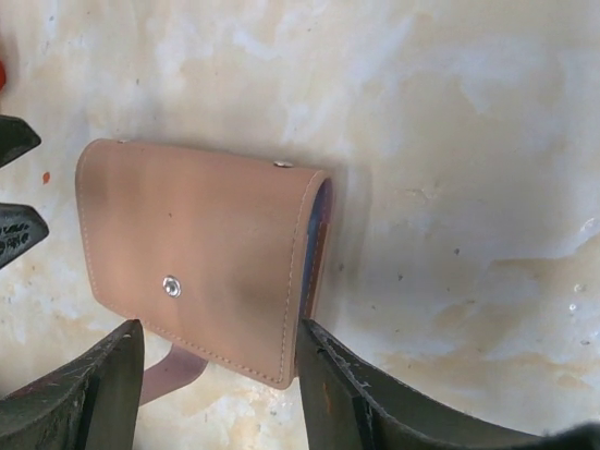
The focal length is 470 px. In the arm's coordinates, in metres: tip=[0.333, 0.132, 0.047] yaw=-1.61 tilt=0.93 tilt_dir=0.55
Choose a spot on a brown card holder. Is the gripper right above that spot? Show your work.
Brown card holder: pixel (205, 222)
Where the gripper would land: (247, 320)
Offset right in the image ≈ -0.014 m
Offset up in the image ≈ 0.032 m
Image right, in the arm's axes = (cos(yaw), sin(yaw)) = (cos(-1.61), sin(-1.61)) = (-0.039, -0.999)
Image up, in the arm's axes = (-sin(yaw), cos(yaw)) = (0.999, -0.039)
Move = offset right × image right + offset up × image up = -0.014 × (-0.039, -0.999) + 0.032 × (0.999, -0.039) = (0.033, 0.013) m
Target = tip + move = (0.333, 0.132) + (0.033, 0.013) = (0.366, 0.145) m
Length of the move = √(0.033² + 0.013²) = 0.035 m
Lined up (within 0.02 m)? 0.035 ≥ 0.02, so no
